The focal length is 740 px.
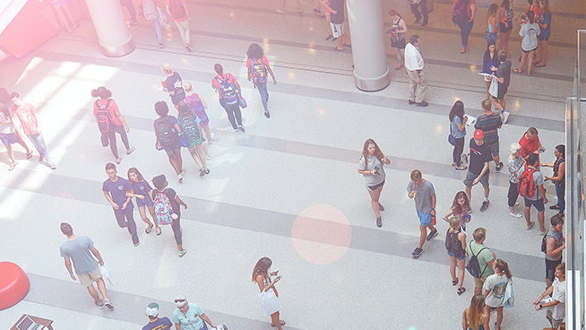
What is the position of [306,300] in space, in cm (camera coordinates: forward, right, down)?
(1017, 20, 190)

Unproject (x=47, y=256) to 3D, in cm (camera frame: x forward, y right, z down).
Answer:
(1163, -382, 145)

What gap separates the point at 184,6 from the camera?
15.9 metres

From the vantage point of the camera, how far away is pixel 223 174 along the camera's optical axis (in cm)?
1268

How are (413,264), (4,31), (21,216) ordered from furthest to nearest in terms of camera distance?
1. (4,31)
2. (21,216)
3. (413,264)

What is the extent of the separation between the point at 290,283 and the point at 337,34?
21.8 ft

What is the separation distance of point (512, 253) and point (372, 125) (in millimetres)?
3951

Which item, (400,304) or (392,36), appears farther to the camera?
(392,36)

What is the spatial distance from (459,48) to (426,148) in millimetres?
3503

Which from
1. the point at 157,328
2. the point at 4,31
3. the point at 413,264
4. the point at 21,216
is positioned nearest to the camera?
the point at 157,328

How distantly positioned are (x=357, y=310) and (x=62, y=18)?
1118cm

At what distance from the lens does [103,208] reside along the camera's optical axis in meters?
12.4

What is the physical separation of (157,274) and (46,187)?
3294 millimetres

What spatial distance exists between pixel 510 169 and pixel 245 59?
6.86m

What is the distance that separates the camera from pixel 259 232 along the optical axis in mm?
11401

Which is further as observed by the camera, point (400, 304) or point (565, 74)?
point (565, 74)

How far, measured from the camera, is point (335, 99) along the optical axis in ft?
46.4

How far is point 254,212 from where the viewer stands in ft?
38.8

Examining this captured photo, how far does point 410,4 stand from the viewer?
16163 mm

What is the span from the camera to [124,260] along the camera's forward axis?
11.3 metres

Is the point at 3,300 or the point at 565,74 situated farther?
the point at 565,74

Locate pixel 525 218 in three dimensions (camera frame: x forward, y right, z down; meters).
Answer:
(10.83, 3.49, 0.80)

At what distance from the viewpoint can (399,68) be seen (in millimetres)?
14655
